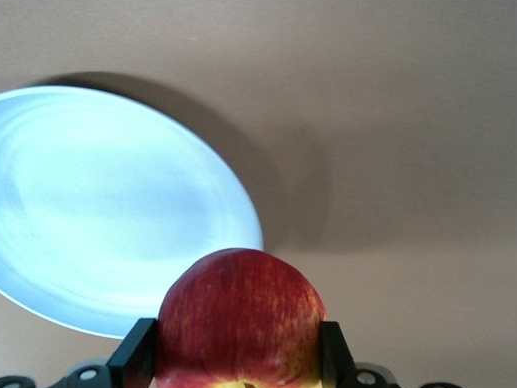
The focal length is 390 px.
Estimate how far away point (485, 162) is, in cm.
22.6
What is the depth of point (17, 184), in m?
0.24
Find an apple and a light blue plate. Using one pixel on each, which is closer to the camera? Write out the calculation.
Apple: at (240, 339), depth ~ 13.4 cm
Light blue plate: at (89, 211), depth ~ 25.6 cm
Compare the depths: 13.4 < 25.6
Answer: apple
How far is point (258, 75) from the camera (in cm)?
20.3
